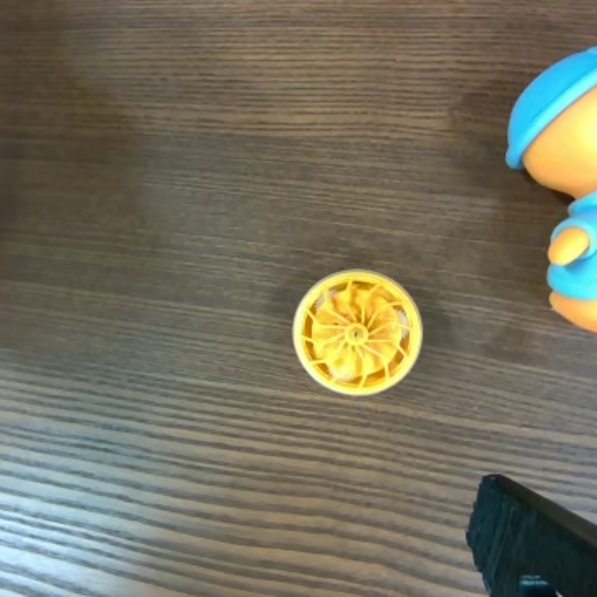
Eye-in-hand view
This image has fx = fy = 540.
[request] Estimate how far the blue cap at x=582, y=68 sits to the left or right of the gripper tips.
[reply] Should be 12.6 cm right.
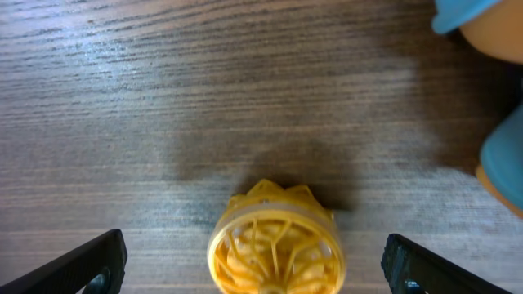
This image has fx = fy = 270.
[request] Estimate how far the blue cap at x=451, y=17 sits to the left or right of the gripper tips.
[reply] Should be 4.8 cm right.
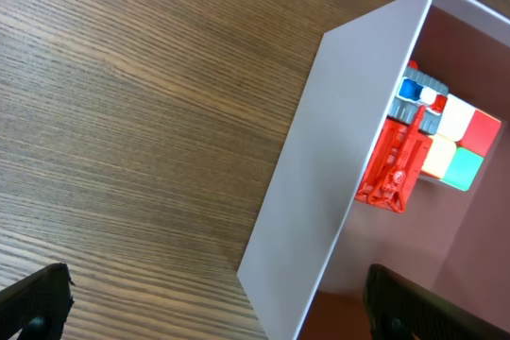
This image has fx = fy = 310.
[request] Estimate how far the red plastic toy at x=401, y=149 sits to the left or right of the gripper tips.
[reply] Should be 9.9 cm right.
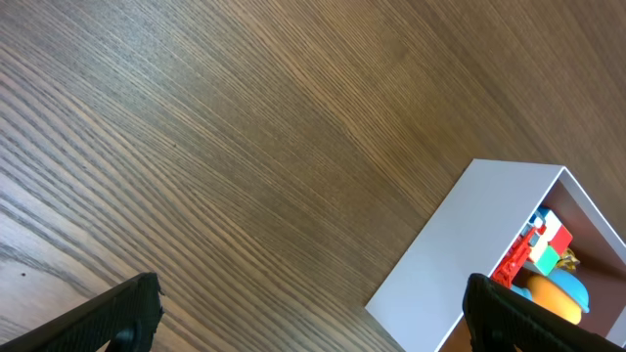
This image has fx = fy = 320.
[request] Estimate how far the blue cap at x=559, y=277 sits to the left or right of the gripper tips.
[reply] Should be 24.4 cm right.
